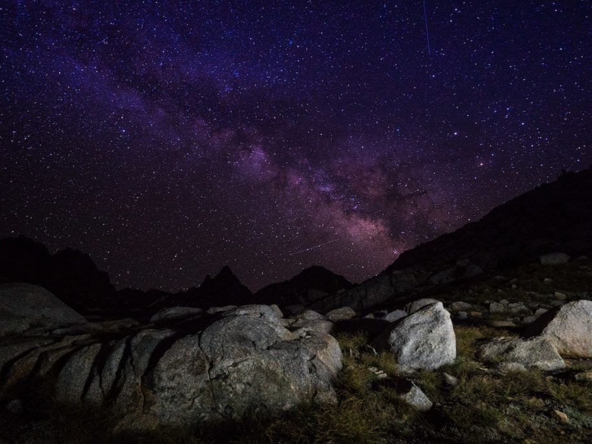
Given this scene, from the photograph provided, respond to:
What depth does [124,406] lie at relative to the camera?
19.3ft

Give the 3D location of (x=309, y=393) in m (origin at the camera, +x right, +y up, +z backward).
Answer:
(0.31, -3.96, -6.18)

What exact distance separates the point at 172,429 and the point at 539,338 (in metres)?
10.1

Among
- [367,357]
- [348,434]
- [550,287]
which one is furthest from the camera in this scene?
[550,287]

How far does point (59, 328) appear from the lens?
37.0 feet

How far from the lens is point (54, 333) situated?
10.4 m

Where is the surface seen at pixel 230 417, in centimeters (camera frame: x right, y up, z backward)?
(-141, -418, -570)

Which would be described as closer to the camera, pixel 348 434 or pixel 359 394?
pixel 348 434

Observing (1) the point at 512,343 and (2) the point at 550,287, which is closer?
(1) the point at 512,343

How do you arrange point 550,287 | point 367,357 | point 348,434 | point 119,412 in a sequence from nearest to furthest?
point 348,434 < point 119,412 < point 367,357 < point 550,287

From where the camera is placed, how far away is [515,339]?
332 inches

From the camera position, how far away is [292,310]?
1623 inches

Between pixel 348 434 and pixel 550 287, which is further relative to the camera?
pixel 550 287

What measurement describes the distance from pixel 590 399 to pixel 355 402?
514 cm

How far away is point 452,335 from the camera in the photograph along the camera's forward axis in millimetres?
8193

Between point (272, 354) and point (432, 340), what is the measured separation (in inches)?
190

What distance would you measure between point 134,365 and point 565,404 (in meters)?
9.66

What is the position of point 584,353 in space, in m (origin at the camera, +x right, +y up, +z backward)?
(8.82, -4.06, -8.45)

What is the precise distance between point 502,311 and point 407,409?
15353 mm

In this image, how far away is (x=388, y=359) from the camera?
7.83 metres

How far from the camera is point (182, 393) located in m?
6.02

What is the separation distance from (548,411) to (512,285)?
19598 millimetres

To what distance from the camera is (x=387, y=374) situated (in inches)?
290
